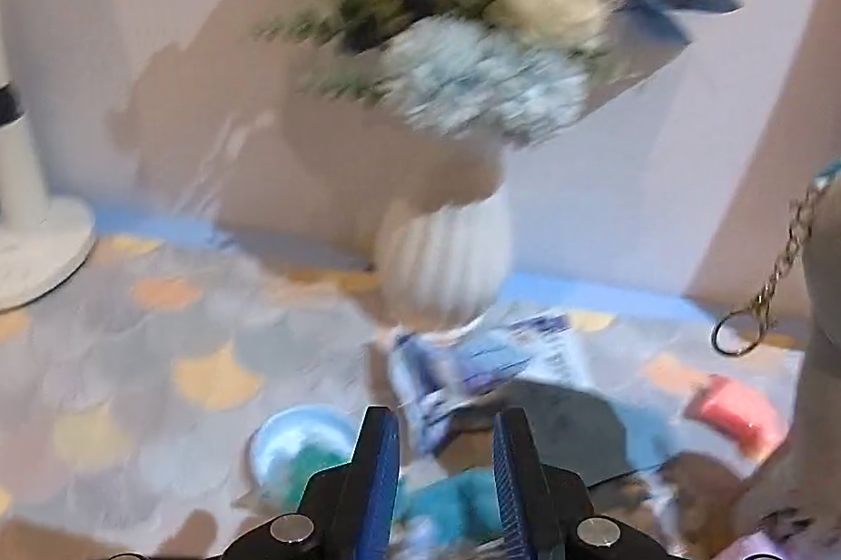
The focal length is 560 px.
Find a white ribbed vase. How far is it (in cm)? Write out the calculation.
Pixel: (446, 237)
Opposite edges: (375, 247), (512, 231)
Size in pixels = √((512 − 375)² + (247 − 231)²) = 138 px
Real size ≈ 9.0 cm
Distance = focal length × real size / size in pixels = 560 × 9.0 / 138 = 36.5 cm
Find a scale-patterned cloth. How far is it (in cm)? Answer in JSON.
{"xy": [93, 421], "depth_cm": 29.2}
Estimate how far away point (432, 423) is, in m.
0.31
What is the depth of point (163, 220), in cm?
46.5
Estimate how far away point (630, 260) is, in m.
0.47
